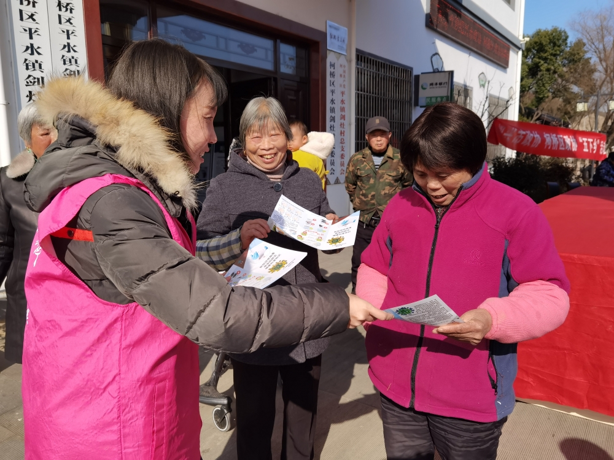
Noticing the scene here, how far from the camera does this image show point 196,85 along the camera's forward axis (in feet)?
3.72

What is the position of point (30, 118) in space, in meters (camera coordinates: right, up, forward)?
(-1.64, 0.66, 2.58)

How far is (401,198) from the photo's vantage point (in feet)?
5.31

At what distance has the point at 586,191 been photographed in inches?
195

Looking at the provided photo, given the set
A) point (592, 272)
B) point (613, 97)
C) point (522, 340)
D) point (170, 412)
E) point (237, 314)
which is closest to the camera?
point (237, 314)

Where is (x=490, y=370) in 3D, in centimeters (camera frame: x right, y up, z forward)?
(58, -44, 137)

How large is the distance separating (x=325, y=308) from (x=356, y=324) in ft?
0.40

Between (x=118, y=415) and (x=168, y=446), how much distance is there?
17 cm

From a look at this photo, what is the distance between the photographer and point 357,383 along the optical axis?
3146 millimetres

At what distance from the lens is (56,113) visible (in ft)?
3.30

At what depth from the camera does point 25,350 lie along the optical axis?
113 cm

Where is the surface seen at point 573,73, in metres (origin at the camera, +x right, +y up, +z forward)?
(13.17, 7.76, 21.56)

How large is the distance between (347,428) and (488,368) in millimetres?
1502

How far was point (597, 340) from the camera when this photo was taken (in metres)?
2.43

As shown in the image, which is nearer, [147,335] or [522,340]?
[147,335]

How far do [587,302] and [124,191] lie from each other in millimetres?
2538

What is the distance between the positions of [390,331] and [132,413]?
86 cm

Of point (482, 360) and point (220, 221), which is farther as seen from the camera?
point (220, 221)

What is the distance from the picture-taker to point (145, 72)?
107 centimetres

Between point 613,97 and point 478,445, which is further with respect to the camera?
point 613,97

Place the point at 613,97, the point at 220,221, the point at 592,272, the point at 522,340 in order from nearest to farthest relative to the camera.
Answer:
the point at 522,340
the point at 220,221
the point at 592,272
the point at 613,97

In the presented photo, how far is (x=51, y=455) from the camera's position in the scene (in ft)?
3.47

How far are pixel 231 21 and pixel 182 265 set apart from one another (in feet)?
19.2
